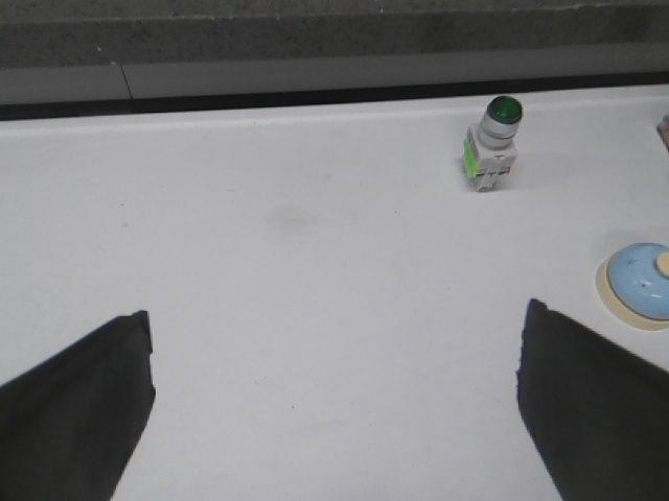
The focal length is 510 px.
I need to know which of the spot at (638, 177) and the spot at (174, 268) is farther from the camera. spot at (638, 177)
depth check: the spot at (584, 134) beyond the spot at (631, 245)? yes
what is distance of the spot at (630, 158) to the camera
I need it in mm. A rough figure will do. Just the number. 460
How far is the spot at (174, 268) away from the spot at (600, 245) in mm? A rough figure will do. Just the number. 329
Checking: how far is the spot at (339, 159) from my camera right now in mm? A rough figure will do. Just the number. 442
